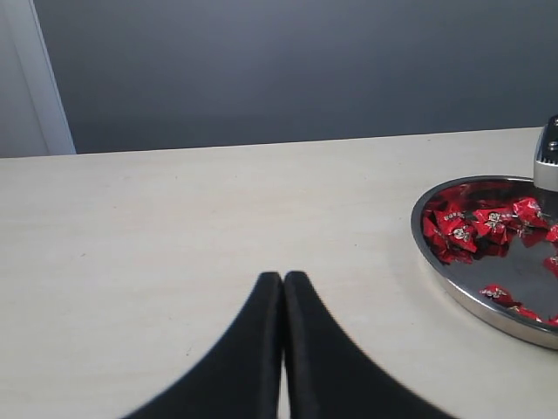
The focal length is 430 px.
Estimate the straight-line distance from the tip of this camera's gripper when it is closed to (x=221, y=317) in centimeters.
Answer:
27.8

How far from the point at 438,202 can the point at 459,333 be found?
0.16 meters

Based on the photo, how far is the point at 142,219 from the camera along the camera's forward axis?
52.0 centimetres

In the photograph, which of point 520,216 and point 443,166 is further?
point 443,166

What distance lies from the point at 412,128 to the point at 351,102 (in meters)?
0.17

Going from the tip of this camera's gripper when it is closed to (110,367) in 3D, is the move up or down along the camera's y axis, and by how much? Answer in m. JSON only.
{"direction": "down", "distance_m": 0.105}

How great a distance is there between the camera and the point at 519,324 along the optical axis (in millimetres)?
330

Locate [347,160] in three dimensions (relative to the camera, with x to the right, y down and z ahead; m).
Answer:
(0.108, -0.046, 0.658)

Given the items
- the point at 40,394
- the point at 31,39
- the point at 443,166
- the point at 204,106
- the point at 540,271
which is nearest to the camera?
the point at 40,394

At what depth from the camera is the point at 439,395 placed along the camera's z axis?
12.29 inches

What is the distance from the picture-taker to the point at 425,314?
1.246ft

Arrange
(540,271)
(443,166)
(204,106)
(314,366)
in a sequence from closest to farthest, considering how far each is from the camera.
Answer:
(314,366)
(540,271)
(443,166)
(204,106)

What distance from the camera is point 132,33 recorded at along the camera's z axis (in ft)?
2.76

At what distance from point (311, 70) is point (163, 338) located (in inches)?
27.16

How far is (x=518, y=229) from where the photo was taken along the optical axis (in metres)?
0.47

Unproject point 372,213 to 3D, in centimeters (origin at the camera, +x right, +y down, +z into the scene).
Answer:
(11.7, 2.9, 52.7)

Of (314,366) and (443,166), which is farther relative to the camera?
(443,166)

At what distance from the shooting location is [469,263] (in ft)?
1.43

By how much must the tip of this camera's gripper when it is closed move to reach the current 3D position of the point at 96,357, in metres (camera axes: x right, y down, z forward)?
(-0.145, 0.101, 0.225)

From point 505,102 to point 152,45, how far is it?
790 millimetres

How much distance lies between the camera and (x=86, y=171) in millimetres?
634

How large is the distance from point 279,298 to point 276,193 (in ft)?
1.54

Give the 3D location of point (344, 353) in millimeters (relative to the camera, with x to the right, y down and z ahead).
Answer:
(12, 29, 77)

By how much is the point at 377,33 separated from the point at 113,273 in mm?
713

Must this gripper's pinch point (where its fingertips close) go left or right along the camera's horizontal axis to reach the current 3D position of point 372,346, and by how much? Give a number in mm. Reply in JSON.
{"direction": "right", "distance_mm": 76}

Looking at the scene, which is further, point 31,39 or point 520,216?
point 31,39

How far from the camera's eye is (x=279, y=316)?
0.308 feet
